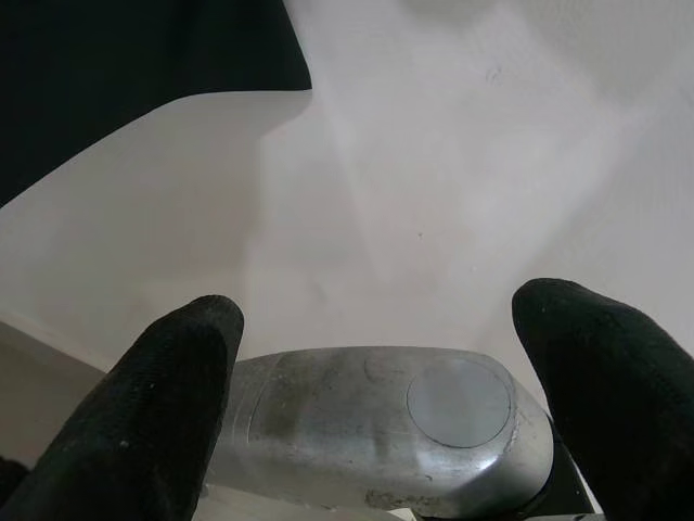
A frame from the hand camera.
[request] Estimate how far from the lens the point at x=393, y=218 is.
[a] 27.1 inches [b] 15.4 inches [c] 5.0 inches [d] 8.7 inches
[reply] b
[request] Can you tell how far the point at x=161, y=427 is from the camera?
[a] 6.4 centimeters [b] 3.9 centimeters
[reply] a
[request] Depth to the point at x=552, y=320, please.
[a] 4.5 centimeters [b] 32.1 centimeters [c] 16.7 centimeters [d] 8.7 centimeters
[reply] d
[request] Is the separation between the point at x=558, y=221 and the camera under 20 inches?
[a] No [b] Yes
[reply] b
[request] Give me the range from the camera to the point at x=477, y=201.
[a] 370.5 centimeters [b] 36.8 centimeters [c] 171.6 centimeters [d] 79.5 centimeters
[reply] b
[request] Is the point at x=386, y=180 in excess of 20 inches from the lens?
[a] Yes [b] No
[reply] b
